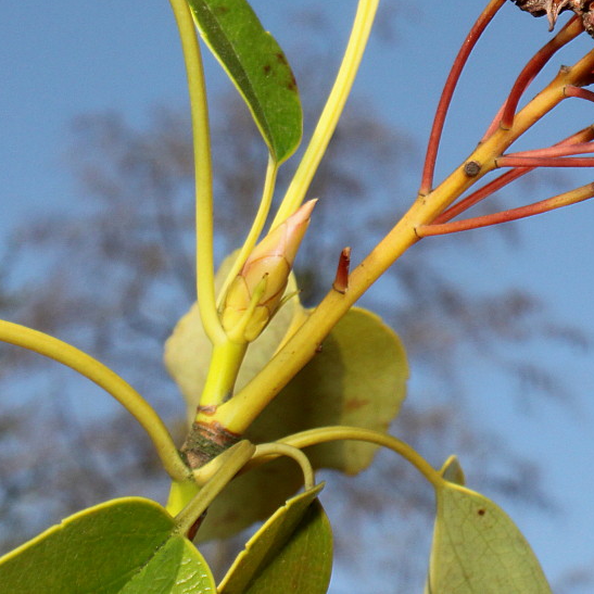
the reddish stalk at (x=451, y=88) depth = 5.9 inches
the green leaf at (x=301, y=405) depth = 7.2 inches
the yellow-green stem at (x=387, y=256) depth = 5.8 inches
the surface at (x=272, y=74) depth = 6.5 inches
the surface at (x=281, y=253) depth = 5.7 inches
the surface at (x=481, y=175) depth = 5.8 inches
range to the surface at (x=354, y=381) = 7.3 inches
